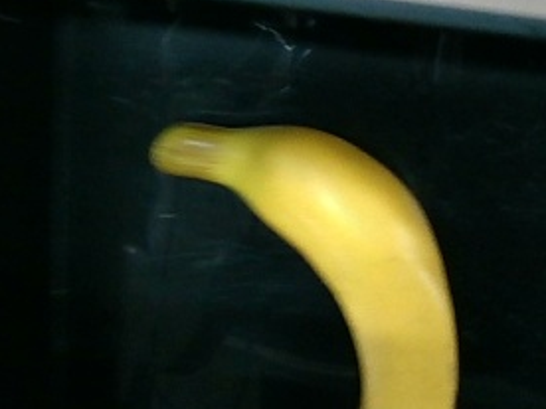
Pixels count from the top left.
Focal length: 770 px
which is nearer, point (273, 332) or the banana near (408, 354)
The banana near (408, 354).
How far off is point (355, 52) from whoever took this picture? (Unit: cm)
~24.9 cm.
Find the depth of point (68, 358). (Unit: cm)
~29.7 cm.
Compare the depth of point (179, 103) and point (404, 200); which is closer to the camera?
Point (404, 200).
